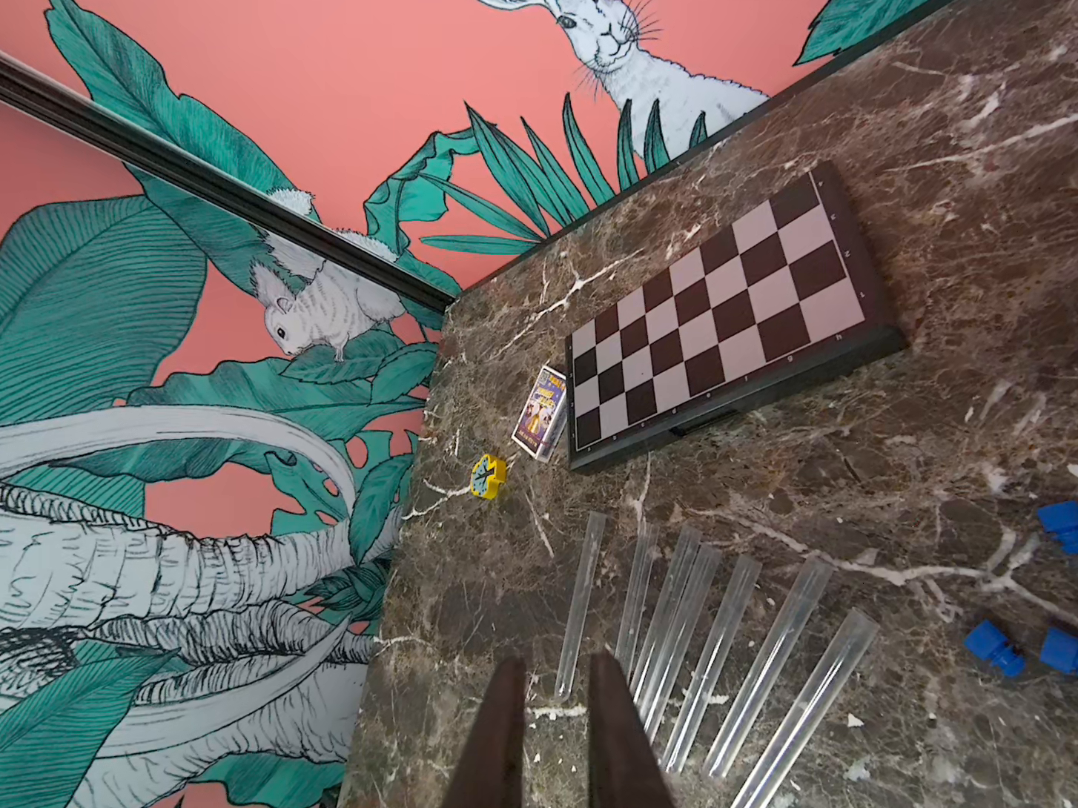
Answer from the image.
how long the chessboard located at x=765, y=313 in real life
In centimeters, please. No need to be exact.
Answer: roughly 27 centimeters
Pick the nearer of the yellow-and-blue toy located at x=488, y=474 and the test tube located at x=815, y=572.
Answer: the test tube
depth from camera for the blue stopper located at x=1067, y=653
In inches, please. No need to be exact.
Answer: roughly 9 inches
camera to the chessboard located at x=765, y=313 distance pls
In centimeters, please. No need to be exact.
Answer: roughly 36 centimeters
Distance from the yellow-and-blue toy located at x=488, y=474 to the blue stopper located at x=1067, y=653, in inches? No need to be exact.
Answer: roughly 19 inches
